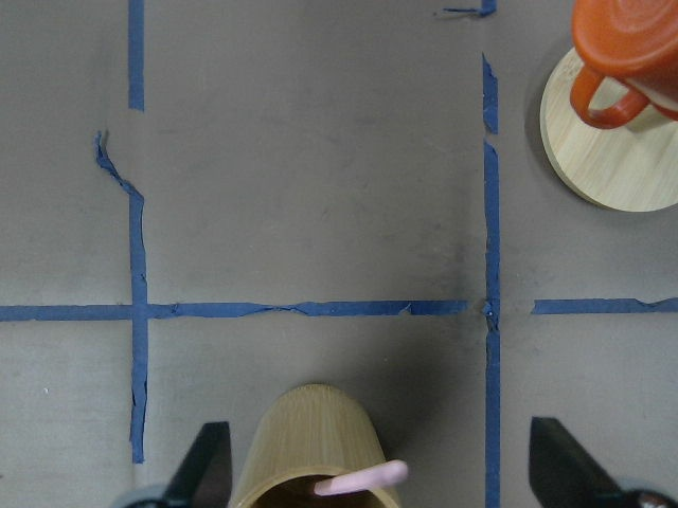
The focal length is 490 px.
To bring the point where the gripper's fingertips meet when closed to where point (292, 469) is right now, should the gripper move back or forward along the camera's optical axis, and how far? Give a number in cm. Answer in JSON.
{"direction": "forward", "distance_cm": 5.1}

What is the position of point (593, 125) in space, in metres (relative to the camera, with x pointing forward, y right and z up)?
(0.240, 0.122, 0.062)

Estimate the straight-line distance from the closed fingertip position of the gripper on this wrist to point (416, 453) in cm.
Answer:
19.4

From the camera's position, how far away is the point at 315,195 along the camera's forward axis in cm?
32.9

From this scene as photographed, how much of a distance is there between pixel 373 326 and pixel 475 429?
0.326 ft

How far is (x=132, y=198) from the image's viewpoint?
32.4 cm

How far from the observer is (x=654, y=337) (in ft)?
1.112

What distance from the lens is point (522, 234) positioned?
33.4 centimetres

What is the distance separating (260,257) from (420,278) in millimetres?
109

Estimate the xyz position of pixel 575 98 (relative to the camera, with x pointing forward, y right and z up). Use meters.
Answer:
(0.230, 0.108, 0.072)

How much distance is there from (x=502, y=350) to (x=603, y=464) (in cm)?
10.7

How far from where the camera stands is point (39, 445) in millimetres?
324

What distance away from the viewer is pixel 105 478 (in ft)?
1.068

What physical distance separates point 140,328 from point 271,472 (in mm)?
160

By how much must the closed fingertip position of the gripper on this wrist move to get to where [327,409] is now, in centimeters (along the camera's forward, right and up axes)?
(12.8, -2.1, -3.3)

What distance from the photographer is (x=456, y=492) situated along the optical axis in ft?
1.097

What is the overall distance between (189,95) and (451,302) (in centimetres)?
22.4

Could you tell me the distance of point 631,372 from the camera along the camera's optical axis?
338 mm

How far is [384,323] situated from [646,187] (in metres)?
0.198

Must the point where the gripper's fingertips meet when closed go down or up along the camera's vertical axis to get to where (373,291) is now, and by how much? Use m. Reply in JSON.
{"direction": "up", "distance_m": 0.032}

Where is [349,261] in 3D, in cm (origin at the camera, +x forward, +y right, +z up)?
(33.0, 0.2, -0.8)

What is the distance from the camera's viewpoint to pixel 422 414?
333 millimetres
